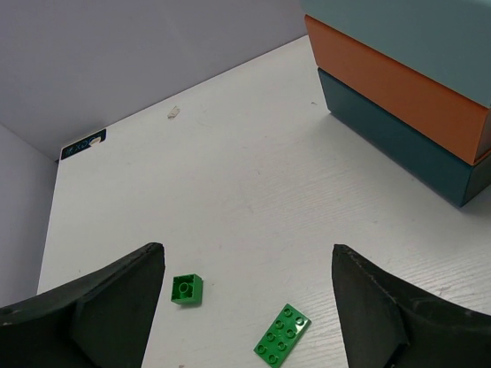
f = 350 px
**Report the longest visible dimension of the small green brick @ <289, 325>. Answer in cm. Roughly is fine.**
6 centimeters.

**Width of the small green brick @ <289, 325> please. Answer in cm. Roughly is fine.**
3 centimeters.

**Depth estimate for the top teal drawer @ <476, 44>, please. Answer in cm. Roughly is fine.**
22 centimeters.

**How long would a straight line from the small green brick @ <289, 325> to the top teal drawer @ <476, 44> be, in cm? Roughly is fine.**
30 centimeters.

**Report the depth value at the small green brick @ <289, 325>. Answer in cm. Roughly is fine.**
38 centimeters.

